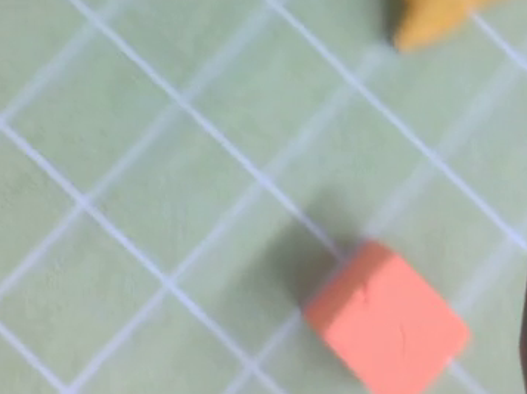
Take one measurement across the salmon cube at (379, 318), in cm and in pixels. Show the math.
Real span: about 4.5 cm
Edges: (336, 275), (438, 376)
Span in the image = sqrt((438 - 336)^2 + (376 - 275)^2) = 144 px
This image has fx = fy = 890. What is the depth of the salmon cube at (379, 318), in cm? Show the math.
Distance = focal length * real span / span in the image = 890 * 4.5 / 144 = 27.8 cm
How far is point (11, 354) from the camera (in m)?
0.297
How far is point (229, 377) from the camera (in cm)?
30.3
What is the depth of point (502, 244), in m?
0.314
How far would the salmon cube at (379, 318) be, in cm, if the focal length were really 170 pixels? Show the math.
Distance = focal length * real span / span in the image = 170 * 4.5 / 144 = 5.3 cm
